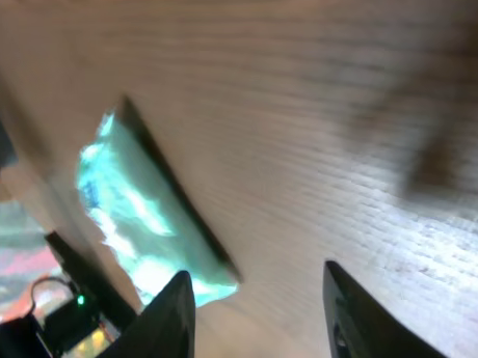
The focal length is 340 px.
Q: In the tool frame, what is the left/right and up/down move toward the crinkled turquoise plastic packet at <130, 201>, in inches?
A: left: 2.7 inches, down: 1.0 inches
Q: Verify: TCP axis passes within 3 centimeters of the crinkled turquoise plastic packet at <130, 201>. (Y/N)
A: N
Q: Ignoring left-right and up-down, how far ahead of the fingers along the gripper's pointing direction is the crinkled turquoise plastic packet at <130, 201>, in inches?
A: 3.7 inches
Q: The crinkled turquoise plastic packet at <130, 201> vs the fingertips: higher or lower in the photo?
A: higher
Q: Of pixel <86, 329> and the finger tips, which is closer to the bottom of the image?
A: pixel <86, 329>
